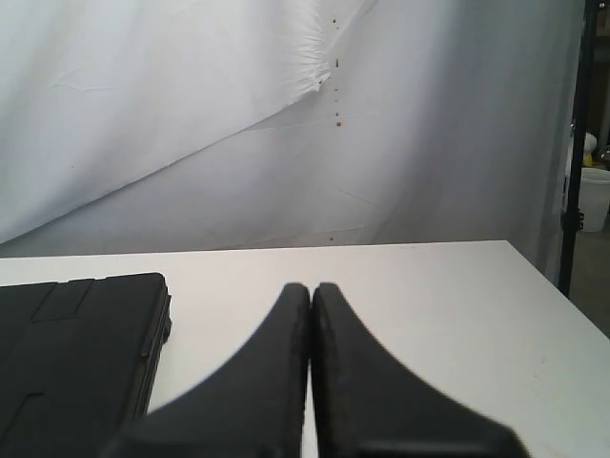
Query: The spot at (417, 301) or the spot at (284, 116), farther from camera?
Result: The spot at (284, 116) is the more distant one.
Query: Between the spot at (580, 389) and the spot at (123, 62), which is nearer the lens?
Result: Should be the spot at (580, 389).
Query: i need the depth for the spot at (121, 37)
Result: 81.9 centimetres or so.
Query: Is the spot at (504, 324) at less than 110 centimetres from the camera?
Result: yep
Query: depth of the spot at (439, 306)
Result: Somewhere near 55.4 centimetres.
